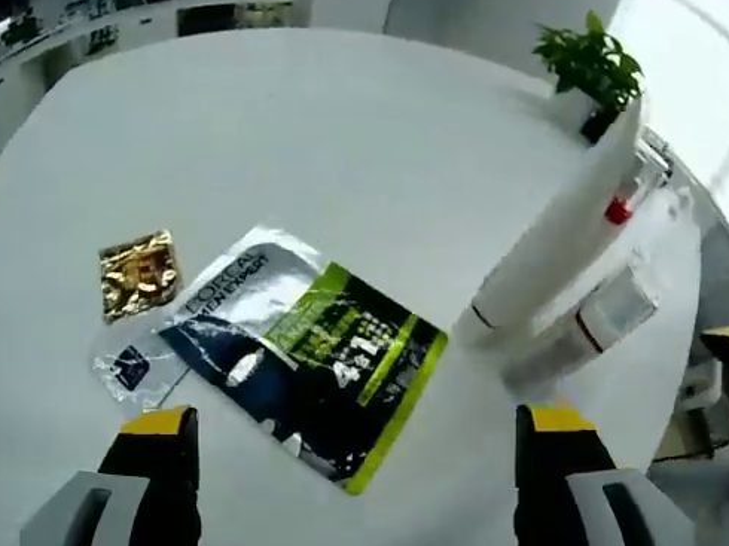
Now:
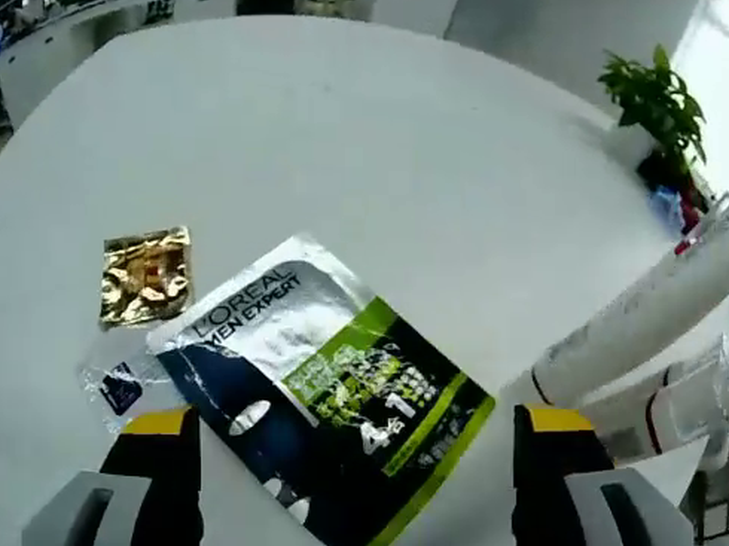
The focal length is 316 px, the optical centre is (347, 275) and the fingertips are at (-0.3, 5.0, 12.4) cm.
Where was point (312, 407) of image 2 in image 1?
[291, 355]
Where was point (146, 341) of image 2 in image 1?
[147, 324]
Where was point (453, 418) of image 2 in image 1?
[411, 352]
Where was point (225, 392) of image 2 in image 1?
[219, 353]
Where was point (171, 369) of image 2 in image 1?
[173, 343]
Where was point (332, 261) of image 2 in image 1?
[292, 239]
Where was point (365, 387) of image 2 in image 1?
[332, 334]
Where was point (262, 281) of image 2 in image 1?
[237, 263]
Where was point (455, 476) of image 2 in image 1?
[423, 403]
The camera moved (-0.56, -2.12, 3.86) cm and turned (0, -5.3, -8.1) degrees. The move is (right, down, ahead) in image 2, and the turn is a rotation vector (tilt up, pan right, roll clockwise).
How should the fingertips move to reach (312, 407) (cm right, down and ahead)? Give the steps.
Match in image 1: (291, 355)
Lens distortion: too large to triangulate
Depth by eye ≈ 14.2 cm
Right of the camera ≈ -1.7 cm
Down from the camera ≈ 6.4 cm
Offset = (right, down, depth) - fingertips = (-1.7, 6.4, 14.2) - (-0.3, 5.0, 12.4) = (-1.4, 1.4, 1.8) cm
Is that point where the fingertips would close? no
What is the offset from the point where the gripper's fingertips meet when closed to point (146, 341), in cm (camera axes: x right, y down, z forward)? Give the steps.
Match in image 1: (147, 324)
Lens distortion: too large to triangulate
Depth by eye ≈ 14.2 cm
Right of the camera ≈ -10.8 cm
Down from the camera ≈ 3.5 cm
Offset = (right, down, depth) - fingertips = (-10.8, 3.5, 14.2) - (-0.3, 5.0, 12.4) = (-10.5, -1.5, 1.8) cm
Is that point where the fingertips would close? no
